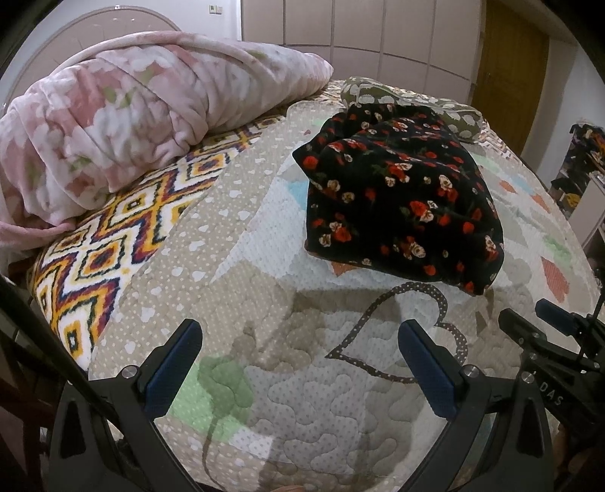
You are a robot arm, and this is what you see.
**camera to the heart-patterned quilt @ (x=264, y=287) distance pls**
0.206 m

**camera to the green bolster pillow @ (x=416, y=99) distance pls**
0.484 m

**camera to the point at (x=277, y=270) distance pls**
0.219 m

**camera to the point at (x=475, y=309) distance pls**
0.186 m

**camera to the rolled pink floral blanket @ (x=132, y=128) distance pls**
0.269 m

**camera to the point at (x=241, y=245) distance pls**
0.239 m

